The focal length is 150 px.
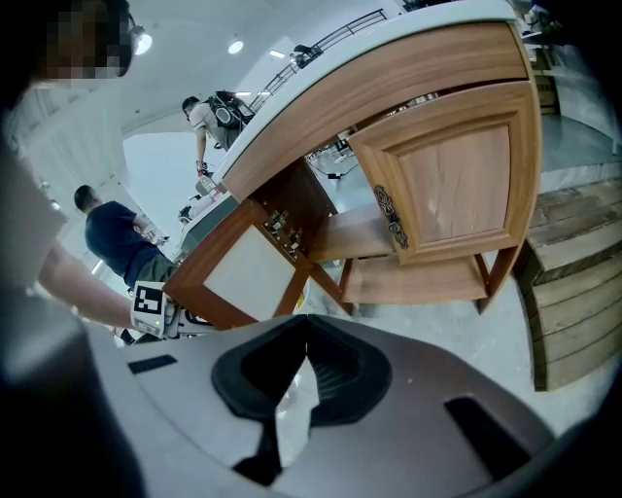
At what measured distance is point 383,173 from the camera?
18.5cm

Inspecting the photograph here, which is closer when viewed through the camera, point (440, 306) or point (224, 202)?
point (440, 306)

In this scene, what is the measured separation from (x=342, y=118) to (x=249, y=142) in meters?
0.162

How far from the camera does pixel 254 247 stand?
0.327 metres

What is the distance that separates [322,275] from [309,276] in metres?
0.065

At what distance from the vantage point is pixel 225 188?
0.319 m

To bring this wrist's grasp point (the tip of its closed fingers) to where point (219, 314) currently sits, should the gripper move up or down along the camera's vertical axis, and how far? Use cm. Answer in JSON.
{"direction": "down", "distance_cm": 8.0}

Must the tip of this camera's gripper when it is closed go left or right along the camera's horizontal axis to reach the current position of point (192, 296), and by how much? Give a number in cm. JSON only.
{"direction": "left", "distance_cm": 20.1}

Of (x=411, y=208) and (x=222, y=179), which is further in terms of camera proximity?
(x=222, y=179)

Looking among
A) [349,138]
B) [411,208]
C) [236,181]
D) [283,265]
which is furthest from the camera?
[283,265]

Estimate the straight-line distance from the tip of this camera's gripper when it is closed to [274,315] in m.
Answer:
0.269

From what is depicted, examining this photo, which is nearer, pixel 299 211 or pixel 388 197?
pixel 388 197

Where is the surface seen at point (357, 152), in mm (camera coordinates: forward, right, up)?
(176, 64, 128)

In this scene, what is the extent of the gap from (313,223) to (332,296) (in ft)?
0.984

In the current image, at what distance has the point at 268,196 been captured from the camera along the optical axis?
0.400 metres

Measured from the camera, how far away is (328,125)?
156 mm

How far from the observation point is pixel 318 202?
0.602 meters

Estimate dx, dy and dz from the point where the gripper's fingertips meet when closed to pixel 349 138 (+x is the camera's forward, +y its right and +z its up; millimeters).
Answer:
(60, 59, 195)

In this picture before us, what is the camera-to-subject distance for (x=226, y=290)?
0.265 m

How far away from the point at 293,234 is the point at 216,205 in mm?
564

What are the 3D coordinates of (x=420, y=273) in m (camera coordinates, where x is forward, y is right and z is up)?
(0.486, 0.424, -0.106)

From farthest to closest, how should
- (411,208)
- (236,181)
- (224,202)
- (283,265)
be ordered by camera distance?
(224,202) → (283,265) → (236,181) → (411,208)

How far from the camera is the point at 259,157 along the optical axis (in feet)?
0.747

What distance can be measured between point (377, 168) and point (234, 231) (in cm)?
28.9

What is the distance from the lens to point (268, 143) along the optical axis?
0.202 meters

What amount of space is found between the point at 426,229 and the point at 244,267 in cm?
36.8

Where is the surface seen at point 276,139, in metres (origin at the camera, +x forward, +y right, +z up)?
(0.193, -0.051, 0.162)
